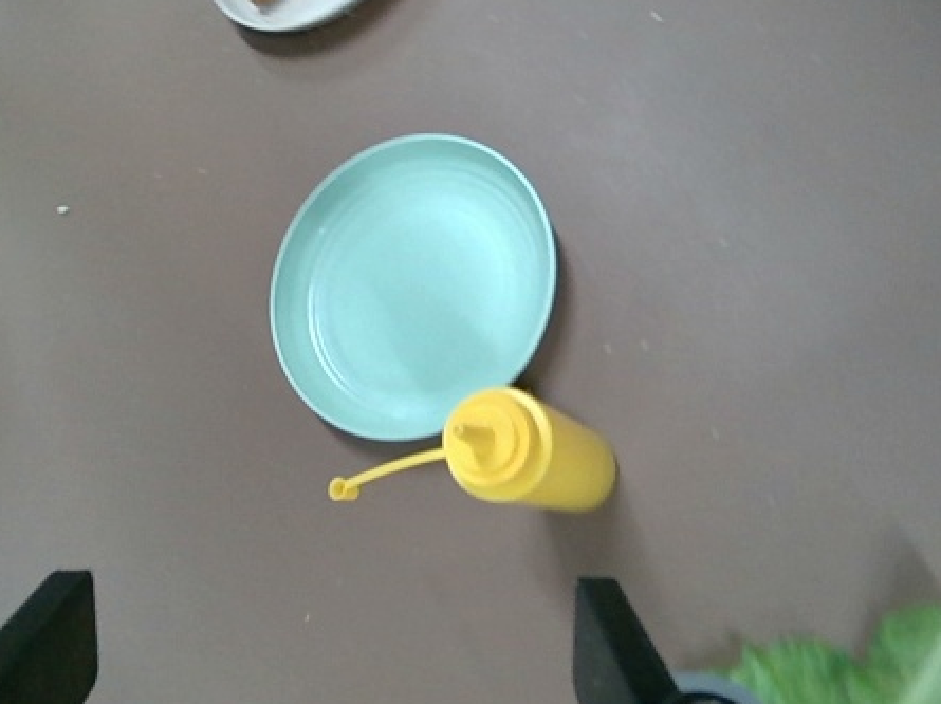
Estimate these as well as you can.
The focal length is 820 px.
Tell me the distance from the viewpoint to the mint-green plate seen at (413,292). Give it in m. 0.531 m
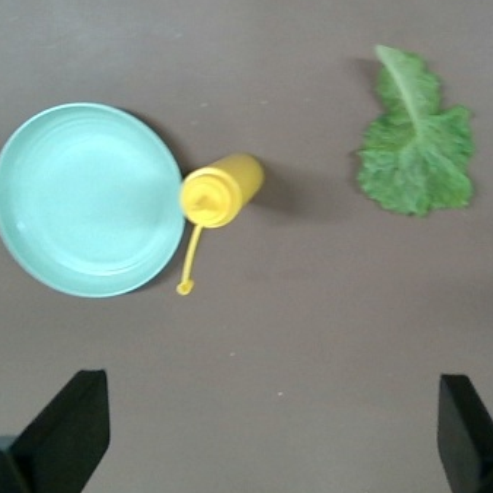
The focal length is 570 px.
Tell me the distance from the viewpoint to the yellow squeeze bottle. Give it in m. 0.424 m
